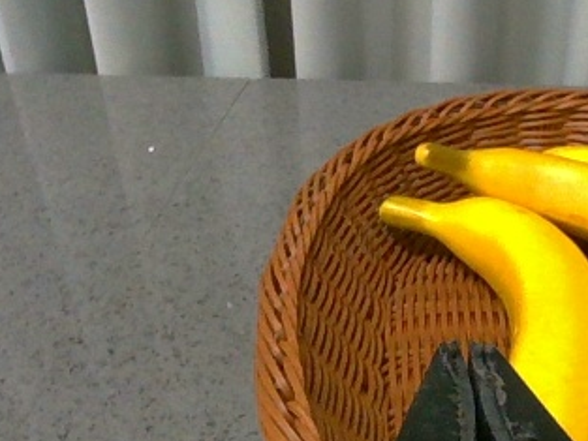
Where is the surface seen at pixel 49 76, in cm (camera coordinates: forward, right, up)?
(65.8, -20.6, 12.4)

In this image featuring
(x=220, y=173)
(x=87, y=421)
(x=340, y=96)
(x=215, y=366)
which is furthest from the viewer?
(x=340, y=96)

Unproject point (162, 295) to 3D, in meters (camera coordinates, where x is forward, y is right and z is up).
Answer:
(0.376, -0.063, -0.036)

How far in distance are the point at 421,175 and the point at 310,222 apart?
10.3 cm

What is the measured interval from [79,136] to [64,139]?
11mm

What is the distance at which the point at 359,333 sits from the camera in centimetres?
30.7

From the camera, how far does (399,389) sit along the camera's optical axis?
294 millimetres

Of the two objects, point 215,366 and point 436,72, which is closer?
point 215,366

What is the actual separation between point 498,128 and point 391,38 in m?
0.257

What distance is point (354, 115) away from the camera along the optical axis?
55.5 cm

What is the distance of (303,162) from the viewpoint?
494mm

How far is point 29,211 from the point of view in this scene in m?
0.458

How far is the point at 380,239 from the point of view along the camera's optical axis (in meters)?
0.361

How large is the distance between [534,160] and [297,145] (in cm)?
20.3

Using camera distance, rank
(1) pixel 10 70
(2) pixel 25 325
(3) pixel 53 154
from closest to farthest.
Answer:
(2) pixel 25 325, (3) pixel 53 154, (1) pixel 10 70

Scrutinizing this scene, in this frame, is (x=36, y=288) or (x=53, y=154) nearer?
(x=36, y=288)

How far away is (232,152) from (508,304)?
0.256 metres

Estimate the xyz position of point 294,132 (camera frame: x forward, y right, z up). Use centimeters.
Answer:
(53.3, 0.1, 6.3)

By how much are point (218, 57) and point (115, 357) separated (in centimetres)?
36.5

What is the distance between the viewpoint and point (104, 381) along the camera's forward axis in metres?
0.329

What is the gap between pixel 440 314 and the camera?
1.094ft

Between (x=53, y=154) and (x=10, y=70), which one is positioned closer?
(x=53, y=154)

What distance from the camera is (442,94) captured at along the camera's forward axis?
1.923 feet
